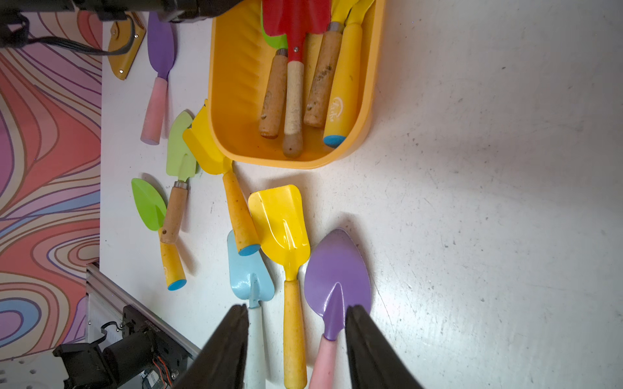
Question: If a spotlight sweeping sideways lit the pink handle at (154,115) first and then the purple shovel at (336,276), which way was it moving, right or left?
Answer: Right

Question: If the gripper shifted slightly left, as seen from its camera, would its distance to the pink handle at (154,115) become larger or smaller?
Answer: Smaller

